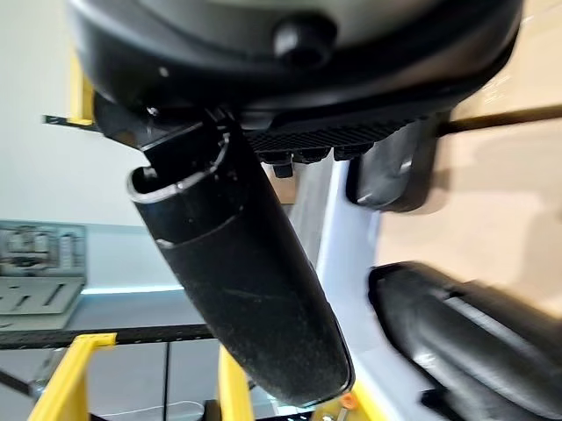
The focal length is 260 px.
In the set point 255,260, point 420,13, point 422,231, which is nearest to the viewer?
point 420,13

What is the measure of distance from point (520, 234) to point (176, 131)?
301 mm

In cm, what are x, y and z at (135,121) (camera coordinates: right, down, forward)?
(-3.0, -2.0, 5.5)

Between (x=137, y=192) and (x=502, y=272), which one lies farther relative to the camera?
(x=502, y=272)

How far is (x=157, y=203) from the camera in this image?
0.177 feet

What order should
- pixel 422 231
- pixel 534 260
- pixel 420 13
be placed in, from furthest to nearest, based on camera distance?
1. pixel 422 231
2. pixel 534 260
3. pixel 420 13

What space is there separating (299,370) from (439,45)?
3.46 inches

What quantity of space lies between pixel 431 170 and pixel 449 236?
83mm

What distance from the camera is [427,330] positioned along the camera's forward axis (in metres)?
0.308

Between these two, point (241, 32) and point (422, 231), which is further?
point (422, 231)

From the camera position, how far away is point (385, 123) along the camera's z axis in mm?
66

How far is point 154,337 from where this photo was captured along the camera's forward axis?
0.757 metres

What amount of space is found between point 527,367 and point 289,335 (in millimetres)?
260

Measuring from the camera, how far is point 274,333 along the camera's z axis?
0.073 metres

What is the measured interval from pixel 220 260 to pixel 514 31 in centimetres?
7.3

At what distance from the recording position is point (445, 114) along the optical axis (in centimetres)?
31.8

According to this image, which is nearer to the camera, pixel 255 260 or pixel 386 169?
pixel 255 260

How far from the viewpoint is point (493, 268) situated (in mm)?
257

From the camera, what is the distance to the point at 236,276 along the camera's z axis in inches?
2.49

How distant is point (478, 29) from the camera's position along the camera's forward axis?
43mm

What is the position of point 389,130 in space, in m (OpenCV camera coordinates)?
(0.030, -0.025, 0.074)

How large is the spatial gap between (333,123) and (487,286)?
0.289m

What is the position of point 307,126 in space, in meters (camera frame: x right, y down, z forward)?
(0.007, -0.022, 0.063)
